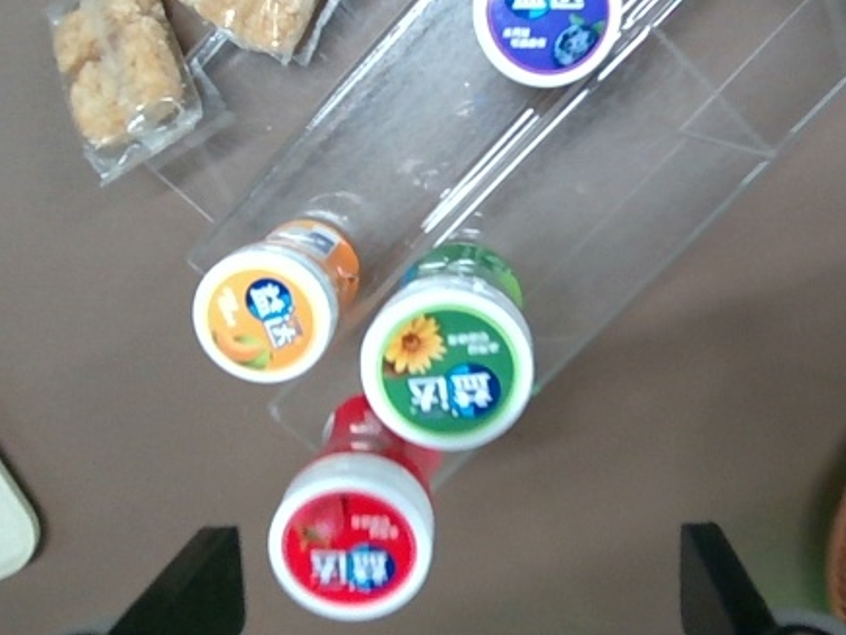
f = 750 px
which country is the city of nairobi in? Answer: nairobi is in kenya.
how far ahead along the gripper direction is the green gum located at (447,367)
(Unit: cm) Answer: About 8.5 centimetres
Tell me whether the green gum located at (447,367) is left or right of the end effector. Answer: Left
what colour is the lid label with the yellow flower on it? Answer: the label with the yellow flower is green.
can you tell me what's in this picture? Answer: it shows some small round containers with colourful lids, clear plastic trays and a couple of wrapped crumbly snacks on a brownish surface, with dark gripper fingers at the bottom edge.
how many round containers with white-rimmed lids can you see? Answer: four of them
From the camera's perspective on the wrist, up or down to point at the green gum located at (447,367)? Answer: Up
